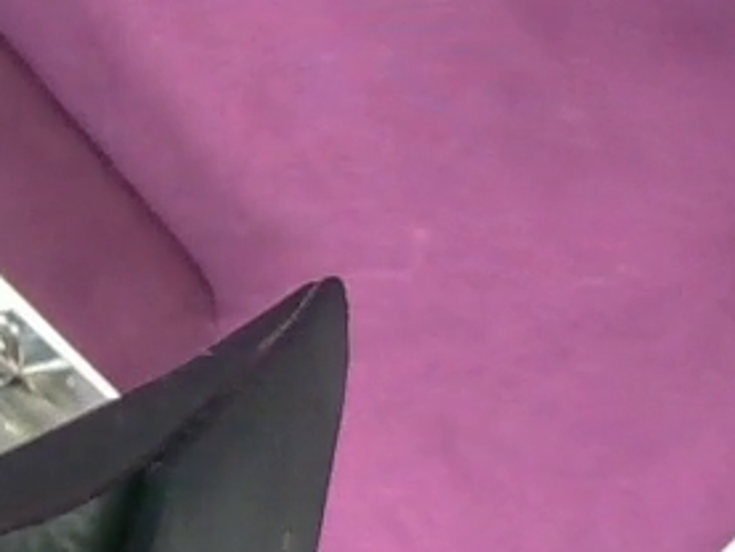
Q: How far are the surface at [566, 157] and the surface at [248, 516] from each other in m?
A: 0.115 meters
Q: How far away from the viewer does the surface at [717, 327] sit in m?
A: 0.222 meters
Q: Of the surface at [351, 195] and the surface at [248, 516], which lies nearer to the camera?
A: the surface at [248, 516]
